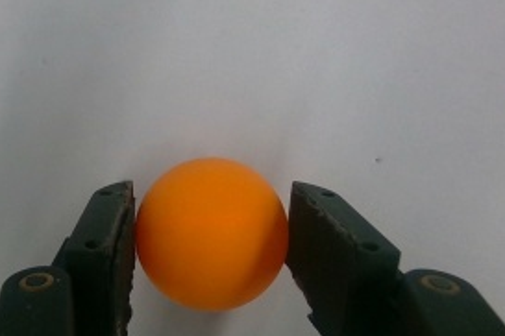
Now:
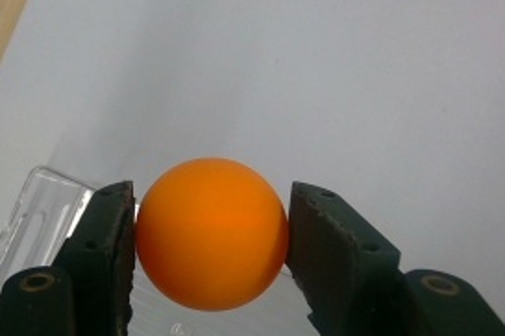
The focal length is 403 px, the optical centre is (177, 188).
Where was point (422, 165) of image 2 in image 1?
out of view
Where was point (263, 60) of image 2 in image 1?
[343, 155]
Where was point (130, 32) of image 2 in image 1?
[8, 64]
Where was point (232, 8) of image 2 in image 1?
[263, 16]
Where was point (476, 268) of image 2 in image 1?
out of view
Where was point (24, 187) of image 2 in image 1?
out of view
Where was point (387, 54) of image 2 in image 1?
out of view
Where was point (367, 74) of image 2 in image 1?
out of view
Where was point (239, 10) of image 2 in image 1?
[282, 22]
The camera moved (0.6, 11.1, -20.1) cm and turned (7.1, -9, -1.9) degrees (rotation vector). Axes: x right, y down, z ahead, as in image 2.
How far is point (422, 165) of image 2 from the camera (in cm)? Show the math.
In image 1: out of view, so can't triangulate
Estimated depth ≈ 28.8 cm
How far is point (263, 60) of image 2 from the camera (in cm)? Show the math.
In image 1: (343, 155)
Lens distortion: small
With the camera's turn undone = (343, 155) rotated by (-7.1, 9, 1.9) degrees = (423, 212)
Parallax in x = 423 − 263 = 160 px
Pixels from centre = 423 − 177 = 246 px
Depth = (focal length × move right − pixels from centre × move ahead) ÷ parallax = (403 × 0.6 − 246 × (-20.1)) ÷ 160 = (241.8 − (-4944.6)) ÷ 160 = 5186.4 ÷ 160 = 32.4 cm
